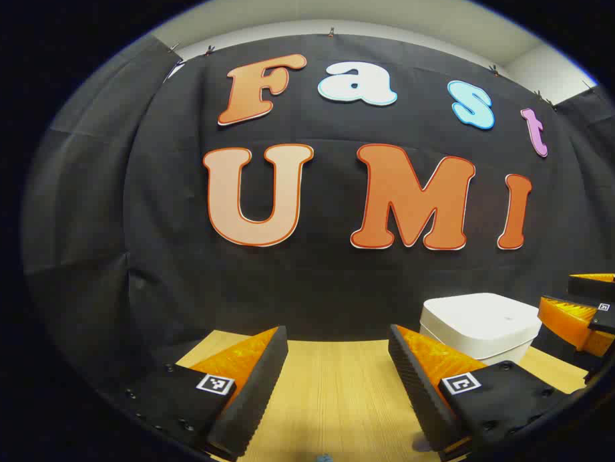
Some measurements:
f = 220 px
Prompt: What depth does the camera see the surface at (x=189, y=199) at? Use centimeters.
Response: 56.1 cm

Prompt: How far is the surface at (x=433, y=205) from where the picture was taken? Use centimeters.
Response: 47.5 cm

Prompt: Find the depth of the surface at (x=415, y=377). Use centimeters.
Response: 7.1 cm

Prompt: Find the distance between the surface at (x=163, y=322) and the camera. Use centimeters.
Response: 49.8 cm

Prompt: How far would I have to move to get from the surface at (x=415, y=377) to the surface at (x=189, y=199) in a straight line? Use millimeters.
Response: 660 mm

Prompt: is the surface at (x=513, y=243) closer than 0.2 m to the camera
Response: no

